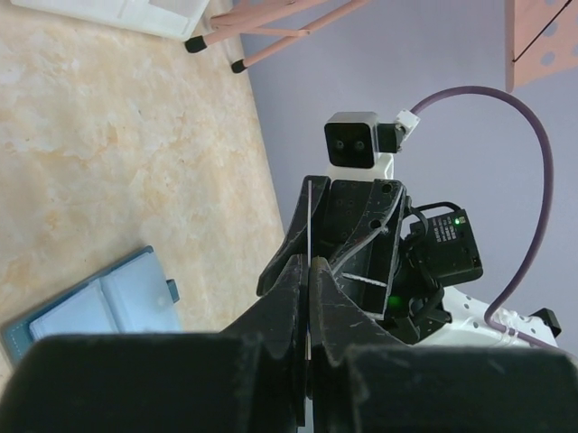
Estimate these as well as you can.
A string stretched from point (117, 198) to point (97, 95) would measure 98 millimeters.
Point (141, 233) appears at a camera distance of 397 millimeters.
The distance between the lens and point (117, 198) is 374 millimeters.
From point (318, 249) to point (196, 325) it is 239 millimeters.
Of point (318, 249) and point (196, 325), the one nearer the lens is point (318, 249).
